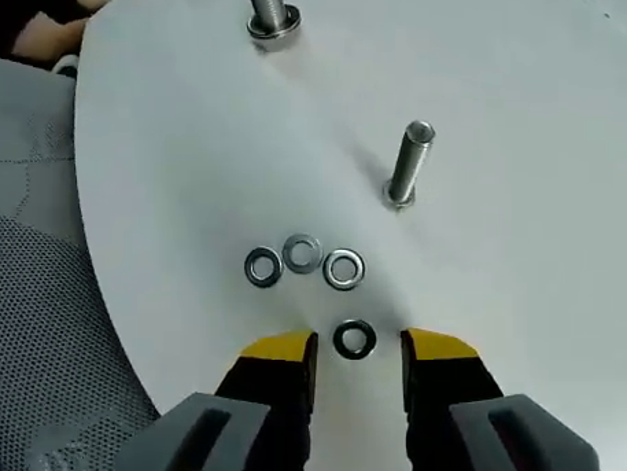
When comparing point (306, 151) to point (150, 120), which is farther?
point (150, 120)

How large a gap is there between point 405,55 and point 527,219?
12.8 centimetres

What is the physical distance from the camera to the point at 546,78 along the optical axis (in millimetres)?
137

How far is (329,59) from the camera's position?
162 millimetres

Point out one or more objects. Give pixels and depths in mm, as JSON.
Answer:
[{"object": "stud", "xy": [408, 164], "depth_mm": 97}, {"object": "lone washer", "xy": [354, 339], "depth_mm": 131}]

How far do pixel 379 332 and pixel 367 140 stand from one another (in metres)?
0.099

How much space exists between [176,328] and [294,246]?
8.4cm

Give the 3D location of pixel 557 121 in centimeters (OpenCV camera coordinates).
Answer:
(16.4, -7.3, 13.2)

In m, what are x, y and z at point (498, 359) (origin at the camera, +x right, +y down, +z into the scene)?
(0.093, 0.067, 0.118)

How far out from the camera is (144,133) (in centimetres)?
17.4

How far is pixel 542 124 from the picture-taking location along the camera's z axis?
0.133 metres

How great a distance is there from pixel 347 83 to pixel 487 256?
0.128 m

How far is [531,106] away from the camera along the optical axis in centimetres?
13.6

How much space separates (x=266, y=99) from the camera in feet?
0.532

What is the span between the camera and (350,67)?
0.519ft

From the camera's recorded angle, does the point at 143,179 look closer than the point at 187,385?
No

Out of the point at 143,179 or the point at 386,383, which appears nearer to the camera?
the point at 386,383

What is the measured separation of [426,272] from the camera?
0.433ft
